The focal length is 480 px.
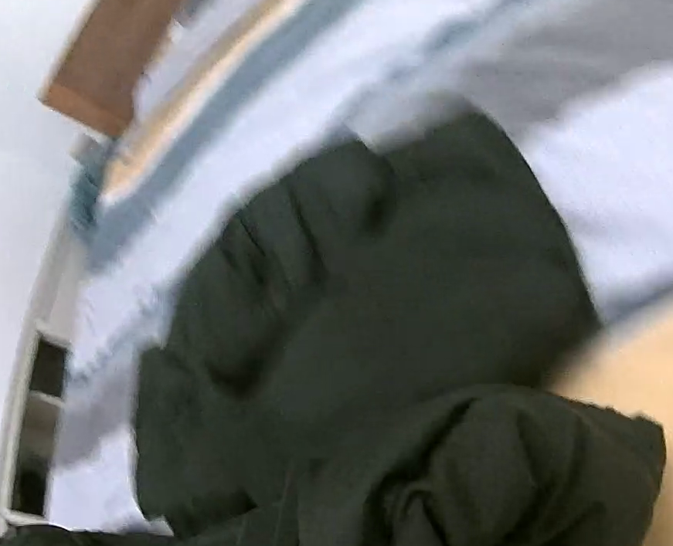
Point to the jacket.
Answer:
[376, 292]

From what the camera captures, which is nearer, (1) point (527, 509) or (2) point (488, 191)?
(1) point (527, 509)

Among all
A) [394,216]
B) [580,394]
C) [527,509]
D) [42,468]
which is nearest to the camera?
[527,509]

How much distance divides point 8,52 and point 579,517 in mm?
2200

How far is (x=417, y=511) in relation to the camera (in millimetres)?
78

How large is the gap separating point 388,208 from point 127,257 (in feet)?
2.990

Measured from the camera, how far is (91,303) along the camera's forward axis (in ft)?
3.939

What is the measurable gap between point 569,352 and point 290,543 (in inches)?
9.96

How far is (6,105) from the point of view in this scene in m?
1.660

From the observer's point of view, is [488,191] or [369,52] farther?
[369,52]

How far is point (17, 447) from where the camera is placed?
1.433 meters

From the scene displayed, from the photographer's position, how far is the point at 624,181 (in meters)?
0.295

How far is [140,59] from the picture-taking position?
1592 millimetres

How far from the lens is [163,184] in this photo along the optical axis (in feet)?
3.708

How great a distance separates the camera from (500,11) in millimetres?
473

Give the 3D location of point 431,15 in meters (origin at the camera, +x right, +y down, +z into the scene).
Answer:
(0.126, -0.357, 0.578)

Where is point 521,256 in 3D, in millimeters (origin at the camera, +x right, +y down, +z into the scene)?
(113, -13, 278)

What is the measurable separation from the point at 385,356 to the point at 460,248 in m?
0.090
